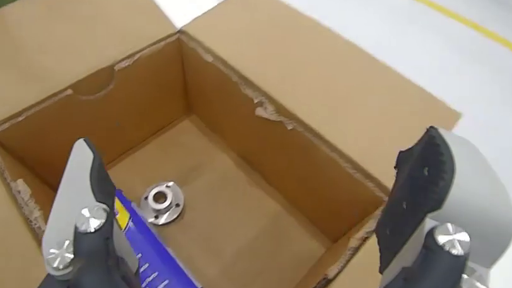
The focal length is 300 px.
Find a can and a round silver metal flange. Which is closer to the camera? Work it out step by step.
Can: pixel (164, 278), depth ≈ 29.4 cm
Round silver metal flange: pixel (162, 201), depth ≈ 38.9 cm
Compare the depths: 29.4 < 38.9
Closer: can
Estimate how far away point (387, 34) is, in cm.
177.0
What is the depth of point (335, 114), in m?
0.295
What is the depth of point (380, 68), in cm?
32.3
